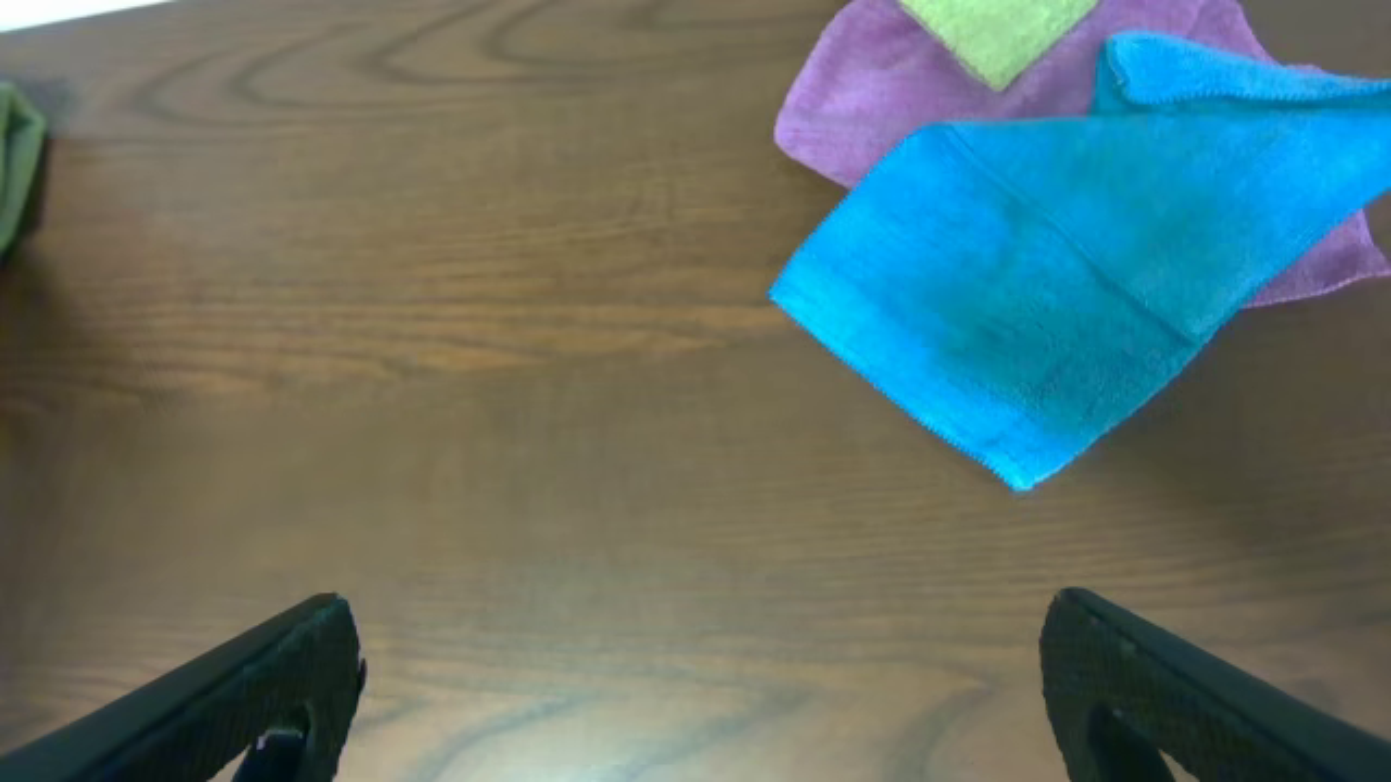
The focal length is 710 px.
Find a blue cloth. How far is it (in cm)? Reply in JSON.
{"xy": [1039, 253], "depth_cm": 35.1}
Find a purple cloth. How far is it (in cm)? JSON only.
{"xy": [881, 83], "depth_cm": 40.6}
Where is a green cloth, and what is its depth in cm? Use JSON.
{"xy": [996, 33], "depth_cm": 37.7}
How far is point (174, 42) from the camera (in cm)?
54.9
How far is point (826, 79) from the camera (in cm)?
41.6
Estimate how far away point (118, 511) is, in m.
0.423
